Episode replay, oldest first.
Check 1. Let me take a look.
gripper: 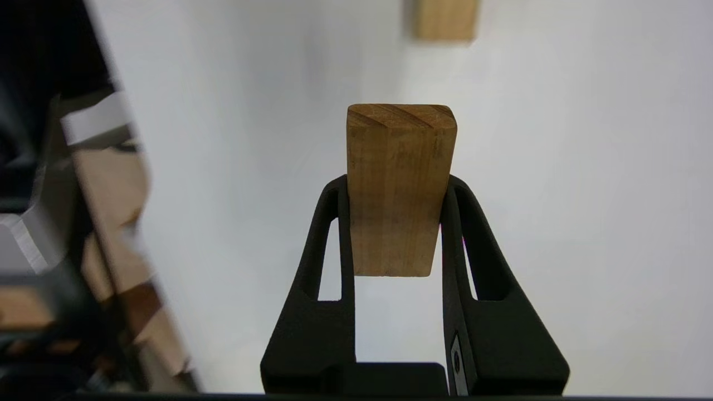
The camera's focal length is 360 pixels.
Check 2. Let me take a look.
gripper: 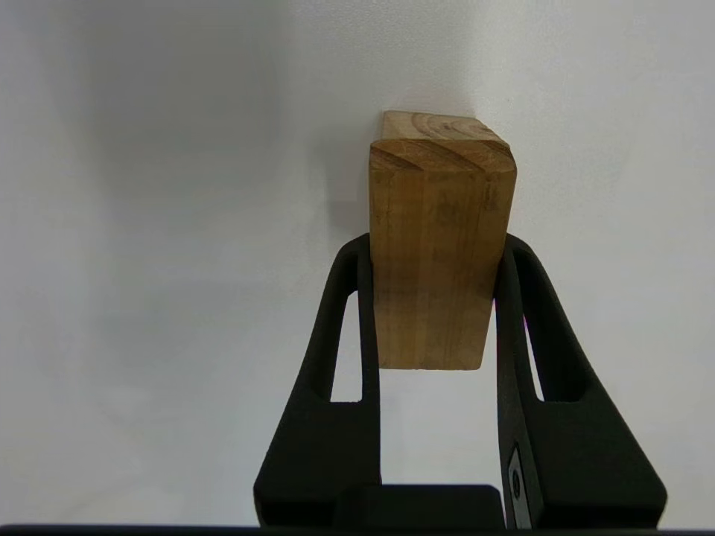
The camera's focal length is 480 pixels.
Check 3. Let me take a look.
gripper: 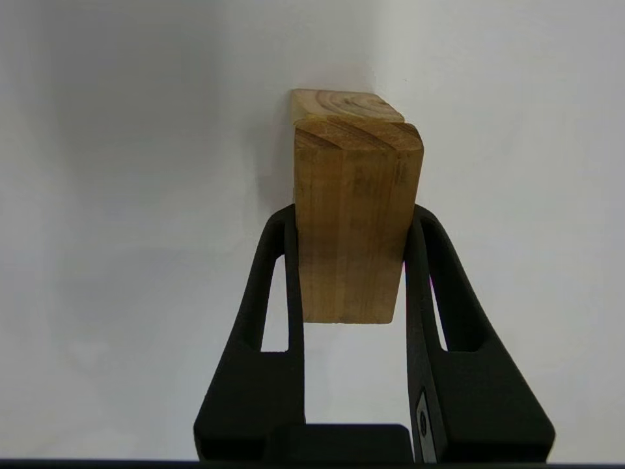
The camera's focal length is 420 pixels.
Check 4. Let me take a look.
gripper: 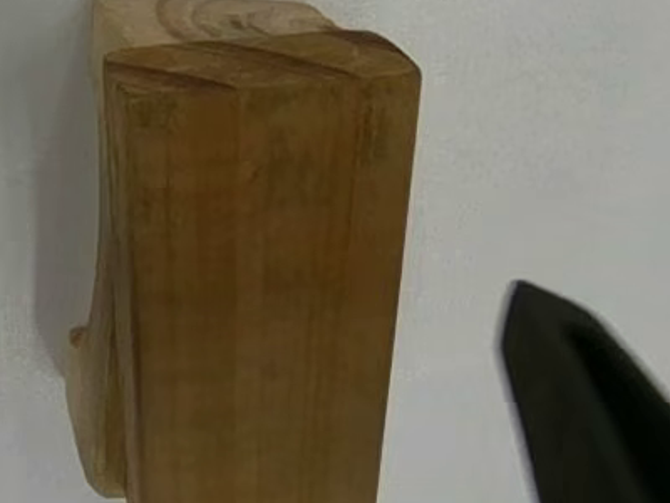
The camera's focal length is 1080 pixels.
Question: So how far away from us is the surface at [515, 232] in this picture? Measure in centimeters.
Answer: 24.0

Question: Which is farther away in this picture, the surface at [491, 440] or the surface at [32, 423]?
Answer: surface at [491, 440]

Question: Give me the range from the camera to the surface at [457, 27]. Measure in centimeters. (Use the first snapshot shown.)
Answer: 23.1

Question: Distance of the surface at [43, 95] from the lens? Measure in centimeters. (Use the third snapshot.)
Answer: 16.7

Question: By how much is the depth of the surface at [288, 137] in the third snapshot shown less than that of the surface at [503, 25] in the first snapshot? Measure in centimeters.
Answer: 5.0

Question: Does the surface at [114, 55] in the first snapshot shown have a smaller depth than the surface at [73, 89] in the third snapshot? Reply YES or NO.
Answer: NO.

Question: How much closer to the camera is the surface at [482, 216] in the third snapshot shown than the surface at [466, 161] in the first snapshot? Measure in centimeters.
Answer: 4.9

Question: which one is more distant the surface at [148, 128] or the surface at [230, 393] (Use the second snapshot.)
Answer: surface at [230, 393]

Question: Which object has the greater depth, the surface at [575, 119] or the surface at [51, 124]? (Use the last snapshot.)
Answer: surface at [575, 119]

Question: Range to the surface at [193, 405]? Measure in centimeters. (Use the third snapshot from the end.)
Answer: 24.7

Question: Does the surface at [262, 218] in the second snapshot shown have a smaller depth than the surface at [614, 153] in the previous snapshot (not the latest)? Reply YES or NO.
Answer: YES.

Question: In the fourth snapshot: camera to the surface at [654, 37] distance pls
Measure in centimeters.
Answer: 23.3

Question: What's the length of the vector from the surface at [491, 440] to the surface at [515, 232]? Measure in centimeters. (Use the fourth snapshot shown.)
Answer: 5.2

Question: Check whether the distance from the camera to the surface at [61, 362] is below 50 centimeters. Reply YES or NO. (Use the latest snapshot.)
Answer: YES.

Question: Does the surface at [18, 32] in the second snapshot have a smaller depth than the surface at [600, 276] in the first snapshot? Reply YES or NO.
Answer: YES.

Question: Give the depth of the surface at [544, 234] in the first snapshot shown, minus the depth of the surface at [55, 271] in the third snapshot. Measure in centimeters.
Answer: 12.7

